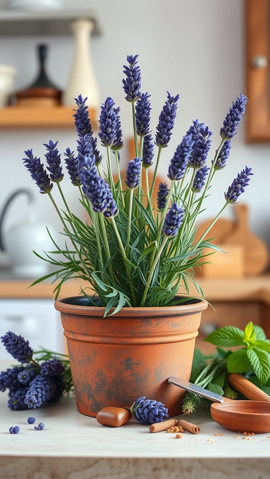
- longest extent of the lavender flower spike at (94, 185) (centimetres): 7.5
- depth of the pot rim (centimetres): 116.4
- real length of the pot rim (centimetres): 22.4
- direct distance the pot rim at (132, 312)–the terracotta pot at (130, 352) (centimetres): 6.5
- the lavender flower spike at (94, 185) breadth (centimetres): 3.1
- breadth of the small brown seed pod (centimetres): 2.8
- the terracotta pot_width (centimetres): 18.5
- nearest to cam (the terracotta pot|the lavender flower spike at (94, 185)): lavender flower spike
